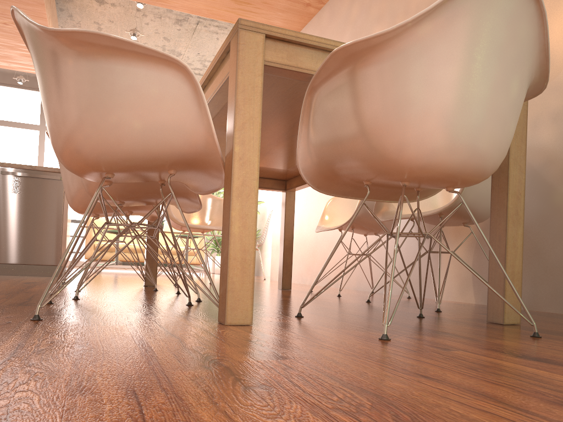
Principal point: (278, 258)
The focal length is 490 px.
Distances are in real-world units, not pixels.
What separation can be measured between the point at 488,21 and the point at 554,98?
1.48 m

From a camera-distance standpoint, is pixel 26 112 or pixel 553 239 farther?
pixel 26 112

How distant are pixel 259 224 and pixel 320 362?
25.7 feet

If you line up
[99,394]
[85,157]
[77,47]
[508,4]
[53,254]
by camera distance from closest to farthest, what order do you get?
[99,394]
[508,4]
[77,47]
[85,157]
[53,254]

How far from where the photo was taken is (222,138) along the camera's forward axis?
2.41 metres

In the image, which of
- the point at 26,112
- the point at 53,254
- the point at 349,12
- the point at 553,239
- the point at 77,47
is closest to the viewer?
the point at 77,47

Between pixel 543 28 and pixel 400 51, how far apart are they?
39 centimetres

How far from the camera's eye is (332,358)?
0.86 m

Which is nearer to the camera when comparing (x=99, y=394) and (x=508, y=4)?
(x=99, y=394)

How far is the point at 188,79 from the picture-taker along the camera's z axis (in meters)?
1.30

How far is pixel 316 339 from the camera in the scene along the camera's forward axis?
1.09 m

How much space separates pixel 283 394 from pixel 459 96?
0.92 metres

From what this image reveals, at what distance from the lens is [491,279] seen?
1664mm

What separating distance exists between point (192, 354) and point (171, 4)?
198 inches

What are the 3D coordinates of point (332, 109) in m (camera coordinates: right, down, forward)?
(0.16, -0.42, 1.37)

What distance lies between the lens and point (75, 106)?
1.28m

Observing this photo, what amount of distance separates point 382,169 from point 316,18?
431cm

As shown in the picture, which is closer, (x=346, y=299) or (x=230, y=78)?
(x=230, y=78)

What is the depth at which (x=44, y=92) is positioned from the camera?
135cm

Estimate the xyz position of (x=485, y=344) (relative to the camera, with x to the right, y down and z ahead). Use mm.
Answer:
(482, 200, 1128)

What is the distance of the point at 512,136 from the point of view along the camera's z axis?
133 cm

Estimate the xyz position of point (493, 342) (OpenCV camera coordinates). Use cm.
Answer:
(52, 20, 117)

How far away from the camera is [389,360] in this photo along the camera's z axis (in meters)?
0.86
